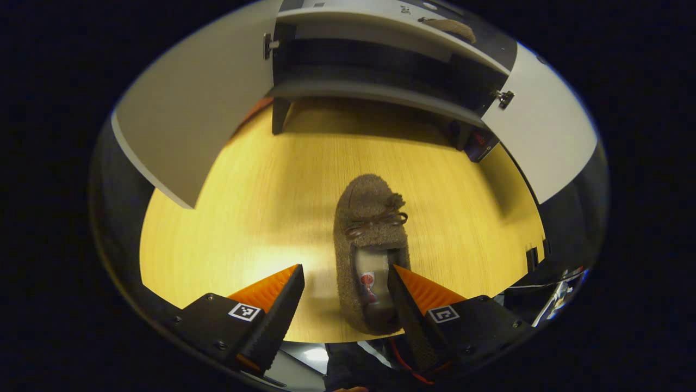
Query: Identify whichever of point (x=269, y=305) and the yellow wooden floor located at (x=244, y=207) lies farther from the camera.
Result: Probably the yellow wooden floor located at (x=244, y=207).
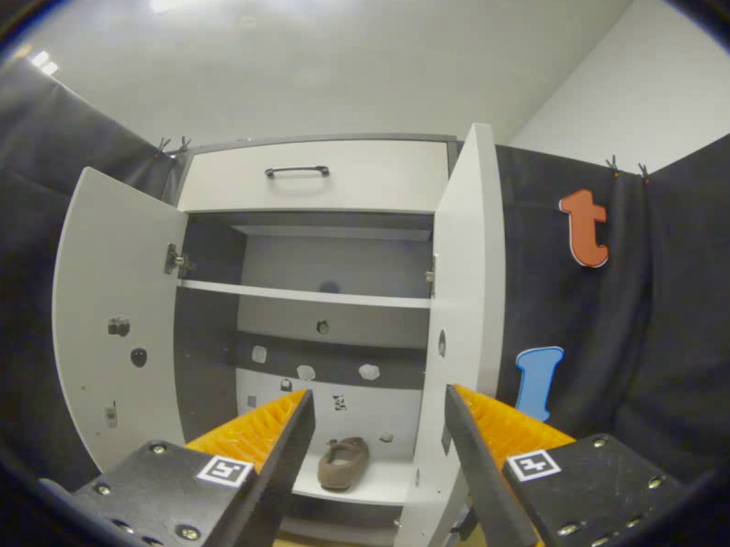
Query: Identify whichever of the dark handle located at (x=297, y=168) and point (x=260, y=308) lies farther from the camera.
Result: Probably point (x=260, y=308).
